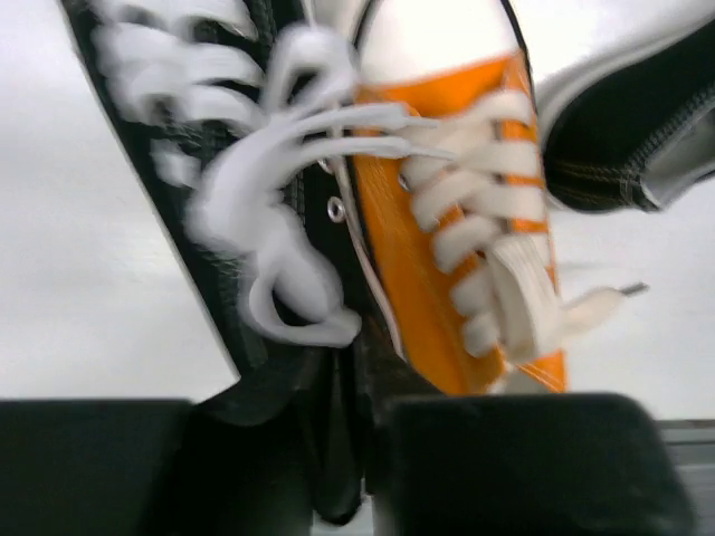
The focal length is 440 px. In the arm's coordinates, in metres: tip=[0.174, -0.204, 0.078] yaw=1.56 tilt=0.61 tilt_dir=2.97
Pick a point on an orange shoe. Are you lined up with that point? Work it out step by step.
Orange shoe: pixel (455, 226)
Going straight down, the gripper lands at: (332, 266)
Error right in the image ≈ 0.041 m
Error up in the image ≈ 0.029 m
Image right, in the arm's axes = (cos(yaw), sin(yaw)) = (cos(1.56), sin(1.56)) = (0.011, 1.000)
Image up, in the arm's axes = (-sin(yaw), cos(yaw)) = (-1.000, 0.011)
Move = error right · image right + error up · image up = 0.041 · (0.011, 1.000) + 0.029 · (-1.000, 0.011) = (-0.029, 0.041) m
Target = tip + move = (0.174, -0.204) + (-0.029, 0.041) = (0.145, -0.163) m
Length of the move = √((-0.029)² + 0.041²) = 0.050 m
Lined up (within 0.02 m)? 0.050 ≥ 0.02, so no
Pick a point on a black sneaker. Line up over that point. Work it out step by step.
Black sneaker: pixel (627, 122)
Going straight down, the gripper lands at: (332, 266)
Error right in the image ≈ 0.103 m
Error up in the image ≈ 0.065 m
Image right, in the arm's axes = (cos(yaw), sin(yaw)) = (cos(1.56), sin(1.56)) = (0.011, 1.000)
Image up, in the arm's axes = (-sin(yaw), cos(yaw)) = (-1.000, 0.011)
Move = error right · image right + error up · image up = 0.103 · (0.011, 1.000) + 0.065 · (-1.000, 0.011) = (-0.064, 0.104) m
Target = tip + move = (0.174, -0.204) + (-0.064, 0.104) = (0.110, -0.100) m
Length of the move = √((-0.064)² + 0.104²) = 0.122 m
Lined up before the move (within 0.02 m)? 0.122 ≥ 0.02, so no
